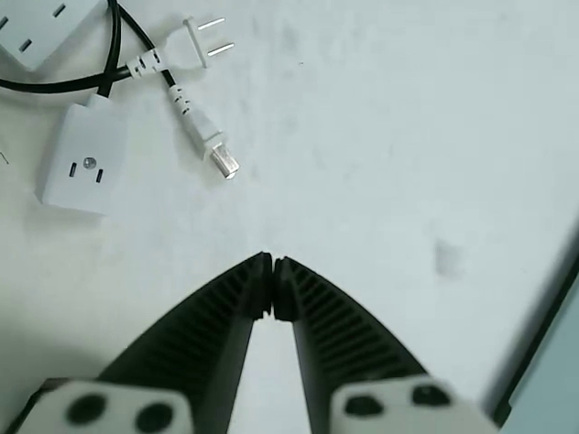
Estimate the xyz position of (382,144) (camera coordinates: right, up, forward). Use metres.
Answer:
(0.053, 0.041, 0.233)

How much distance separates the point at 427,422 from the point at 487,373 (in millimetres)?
241

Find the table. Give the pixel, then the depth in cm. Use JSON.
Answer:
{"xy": [408, 134], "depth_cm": 23.4}

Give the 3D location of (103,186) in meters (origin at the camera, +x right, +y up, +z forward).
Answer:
(-0.088, 0.014, 0.198)

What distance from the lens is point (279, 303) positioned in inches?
4.73

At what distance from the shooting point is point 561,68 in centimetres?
24.1

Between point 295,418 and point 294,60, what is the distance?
0.21 m

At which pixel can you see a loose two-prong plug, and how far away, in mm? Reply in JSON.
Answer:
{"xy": [192, 37], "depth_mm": 194}

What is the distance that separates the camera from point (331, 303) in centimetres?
10.6

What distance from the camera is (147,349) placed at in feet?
0.29

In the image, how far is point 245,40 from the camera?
0.695ft

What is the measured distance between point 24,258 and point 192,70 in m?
0.13

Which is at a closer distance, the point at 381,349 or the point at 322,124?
the point at 381,349

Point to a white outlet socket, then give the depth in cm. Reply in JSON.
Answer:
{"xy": [82, 161], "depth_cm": 19.0}

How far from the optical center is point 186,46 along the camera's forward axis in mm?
195

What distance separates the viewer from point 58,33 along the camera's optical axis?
0.595ft

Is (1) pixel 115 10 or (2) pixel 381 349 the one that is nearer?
(2) pixel 381 349

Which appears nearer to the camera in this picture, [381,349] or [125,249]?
[381,349]

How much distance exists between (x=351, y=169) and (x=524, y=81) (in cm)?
11.5

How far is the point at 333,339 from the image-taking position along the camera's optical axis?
3.67 inches
